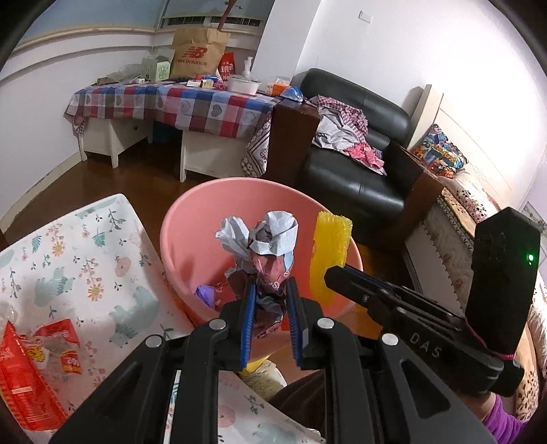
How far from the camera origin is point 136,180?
3.291ft

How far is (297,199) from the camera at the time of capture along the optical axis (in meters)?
0.303

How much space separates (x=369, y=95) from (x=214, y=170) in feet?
3.546

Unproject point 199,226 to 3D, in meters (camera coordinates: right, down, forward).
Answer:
(-0.093, -0.007, 0.258)

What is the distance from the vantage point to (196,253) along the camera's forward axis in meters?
0.267

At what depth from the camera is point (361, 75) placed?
3.506 ft

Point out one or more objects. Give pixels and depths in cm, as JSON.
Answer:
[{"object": "round pink plastic bin", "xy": [178, 218], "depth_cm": 20.8}, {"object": "black leather armchair", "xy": [358, 170], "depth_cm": 91.8}]

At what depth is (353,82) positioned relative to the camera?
1067 mm

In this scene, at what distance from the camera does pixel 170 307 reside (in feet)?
0.537

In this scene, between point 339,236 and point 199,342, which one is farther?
point 339,236

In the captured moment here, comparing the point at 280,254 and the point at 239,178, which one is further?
the point at 239,178

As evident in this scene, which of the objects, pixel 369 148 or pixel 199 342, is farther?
pixel 369 148

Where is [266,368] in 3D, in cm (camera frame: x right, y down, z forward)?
(-1.4, 37.4, 49.4)

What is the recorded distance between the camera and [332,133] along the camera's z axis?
0.983m

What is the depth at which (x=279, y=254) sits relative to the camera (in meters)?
0.114

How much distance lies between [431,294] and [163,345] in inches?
44.45

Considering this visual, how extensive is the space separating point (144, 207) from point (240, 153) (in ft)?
1.758

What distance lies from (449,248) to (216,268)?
101.3 cm
